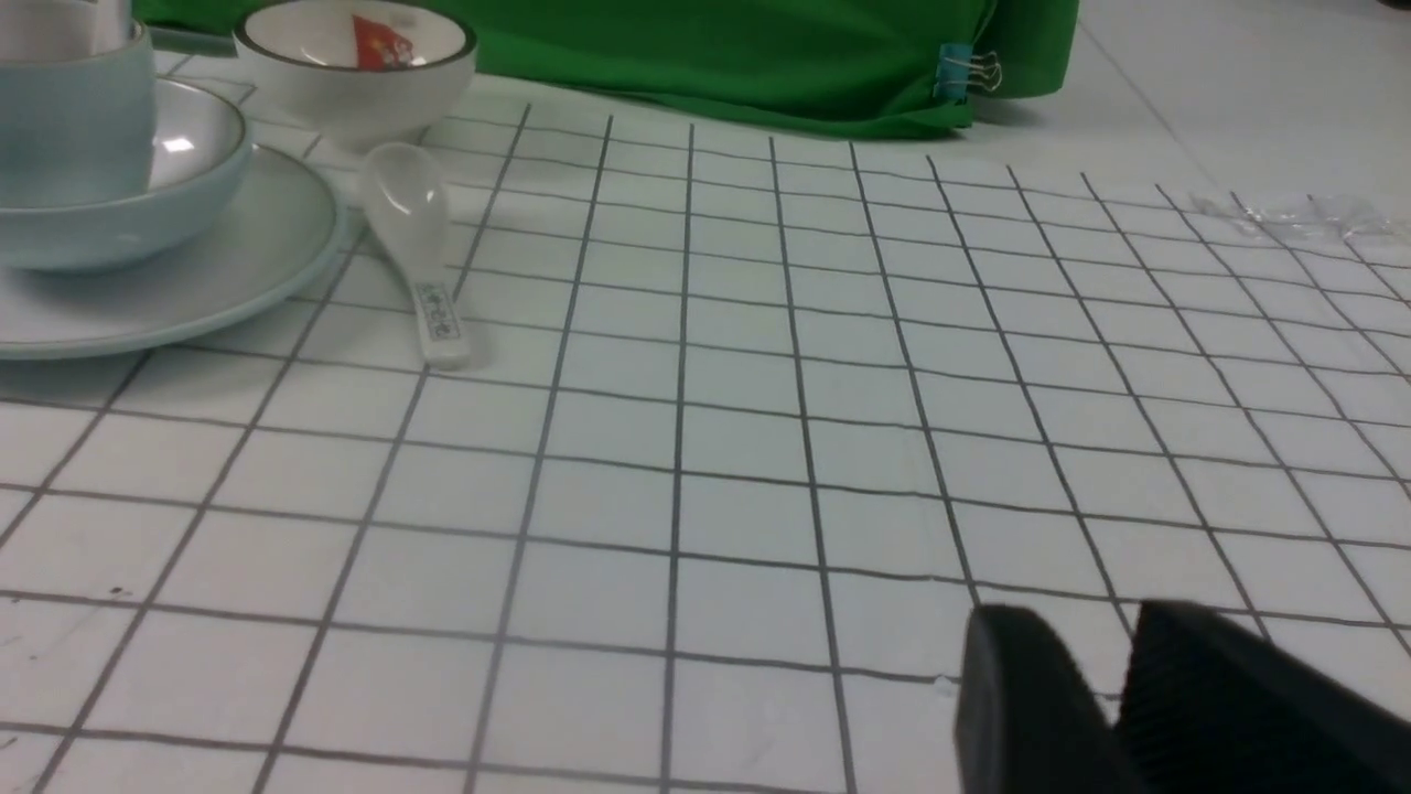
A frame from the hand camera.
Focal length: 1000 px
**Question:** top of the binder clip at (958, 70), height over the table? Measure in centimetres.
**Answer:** About 5.2 centimetres.

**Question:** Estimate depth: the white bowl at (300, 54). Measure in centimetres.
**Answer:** About 51.6 centimetres.

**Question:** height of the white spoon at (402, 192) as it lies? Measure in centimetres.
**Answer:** About 2.8 centimetres.

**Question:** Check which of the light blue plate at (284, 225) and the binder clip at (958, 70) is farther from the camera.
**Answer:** The binder clip.

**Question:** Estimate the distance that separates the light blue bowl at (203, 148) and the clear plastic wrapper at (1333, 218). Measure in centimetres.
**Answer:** About 61.9 centimetres.

